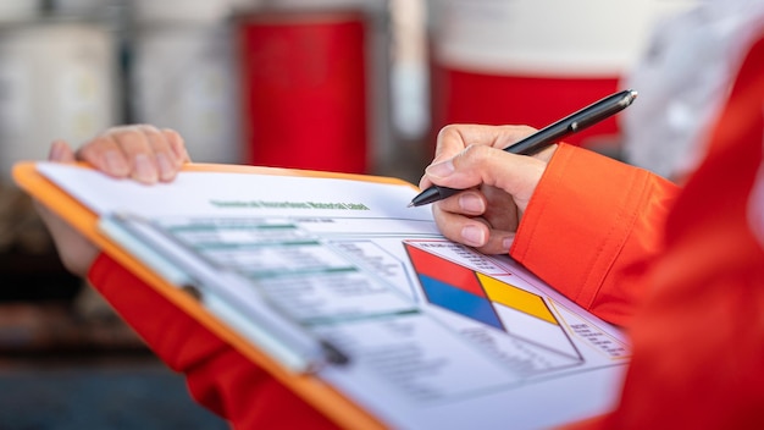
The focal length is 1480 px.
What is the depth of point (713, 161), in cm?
54.3
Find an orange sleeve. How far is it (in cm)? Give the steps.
Location: (593, 230)
Opposite edges: (590, 309), (598, 154)
Size in the image = sqrt((598 - 590)^2 + (309 - 154)^2) = 155 px
Physical size ≈ 8.2 cm
Distance from the camera = focal length * physical size / size in the image = 1480 * 8.2 / 155 = 78.3 cm
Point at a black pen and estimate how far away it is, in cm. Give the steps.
Location: (548, 136)
Opposite edges: (409, 207), (636, 92)
Size in the image = sqrt((636 - 409)^2 + (207 - 92)^2) = 254 px
Physical size ≈ 14.3 cm
Distance from the camera = focal length * physical size / size in the image = 1480 * 14.3 / 254 = 83.3 cm
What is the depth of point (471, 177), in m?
0.811
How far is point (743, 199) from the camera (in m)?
0.536
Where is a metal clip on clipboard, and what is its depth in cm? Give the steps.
Location: (223, 295)
Opposite edges: (104, 216), (343, 363)
Size in the image = sqrt((343 - 104)^2 + (363 - 216)^2) = 281 px
Physical size ≈ 11.7 cm
Distance from the camera = focal length * physical size / size in the image = 1480 * 11.7 / 281 = 61.6 cm
